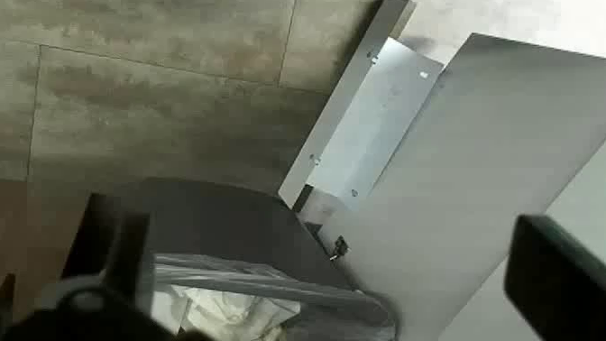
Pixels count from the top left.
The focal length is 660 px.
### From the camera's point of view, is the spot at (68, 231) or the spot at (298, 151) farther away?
spot at (298, 151)

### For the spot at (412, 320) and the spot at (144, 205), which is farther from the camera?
spot at (144, 205)

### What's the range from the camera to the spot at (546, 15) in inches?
54.2

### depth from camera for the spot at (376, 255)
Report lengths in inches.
41.4

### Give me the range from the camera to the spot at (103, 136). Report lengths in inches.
50.0

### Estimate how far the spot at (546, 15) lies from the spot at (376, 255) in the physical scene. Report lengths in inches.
25.5

